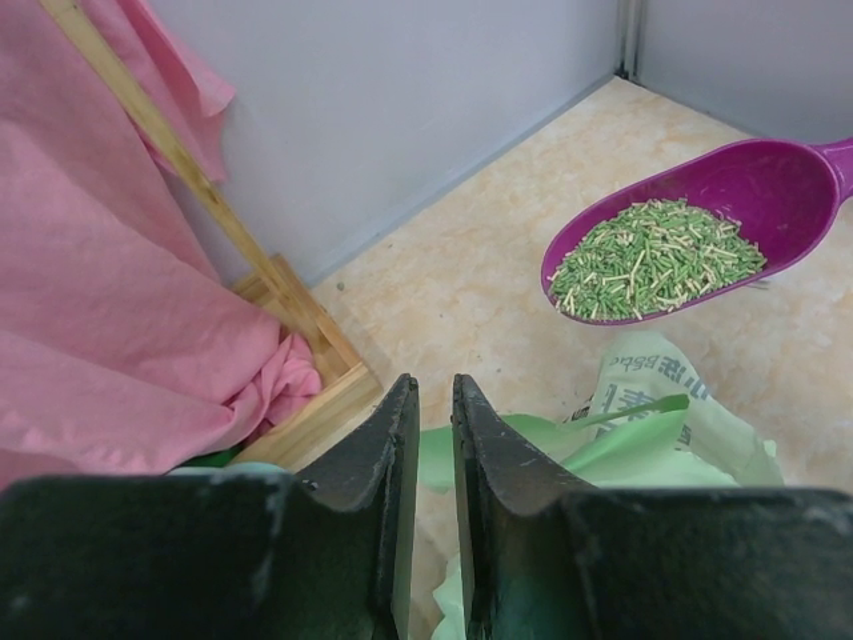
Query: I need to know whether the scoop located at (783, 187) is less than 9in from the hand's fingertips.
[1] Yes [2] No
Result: 1
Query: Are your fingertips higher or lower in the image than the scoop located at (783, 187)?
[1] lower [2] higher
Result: 1
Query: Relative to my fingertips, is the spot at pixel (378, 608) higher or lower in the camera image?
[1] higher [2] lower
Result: 2
